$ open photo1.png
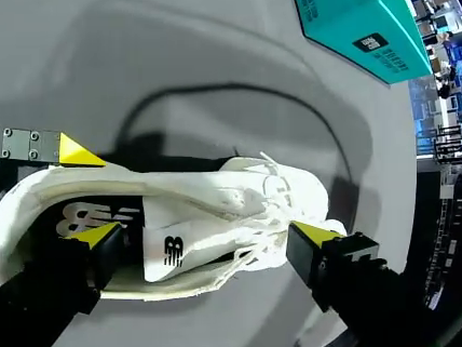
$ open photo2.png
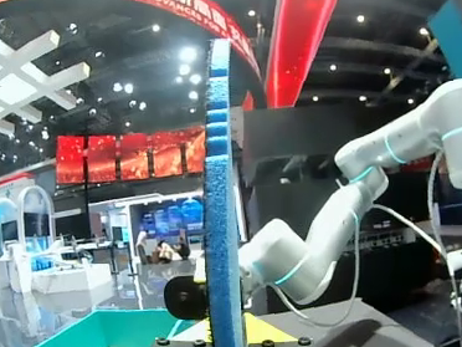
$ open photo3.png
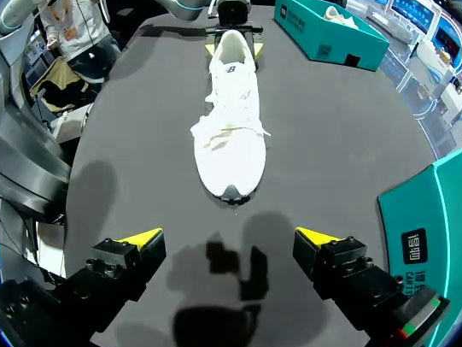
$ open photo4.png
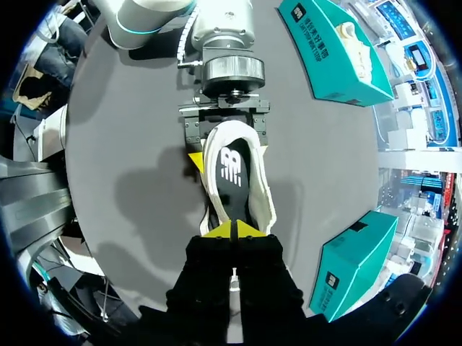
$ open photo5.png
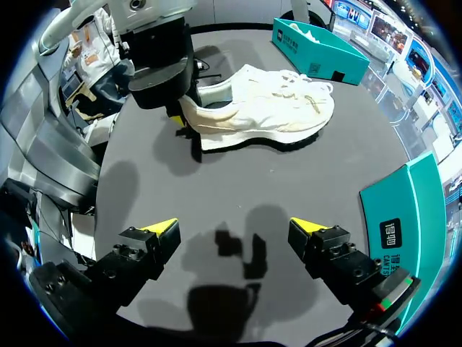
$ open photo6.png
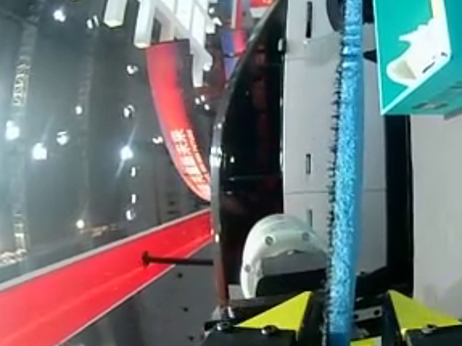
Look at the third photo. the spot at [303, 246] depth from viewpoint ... 9.2cm
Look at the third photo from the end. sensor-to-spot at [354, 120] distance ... 35.5cm
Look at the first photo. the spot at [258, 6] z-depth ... 25.5cm
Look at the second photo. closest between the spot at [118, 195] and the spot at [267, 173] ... the spot at [267, 173]
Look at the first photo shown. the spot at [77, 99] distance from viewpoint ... 15.9cm
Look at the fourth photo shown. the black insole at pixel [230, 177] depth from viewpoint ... 23.2cm
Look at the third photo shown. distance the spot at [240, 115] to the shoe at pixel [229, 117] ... 1.5cm
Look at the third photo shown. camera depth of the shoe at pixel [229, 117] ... 23.3cm
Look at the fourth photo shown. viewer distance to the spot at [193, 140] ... 20.5cm
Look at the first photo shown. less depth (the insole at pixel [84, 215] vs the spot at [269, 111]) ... the insole at pixel [84, 215]
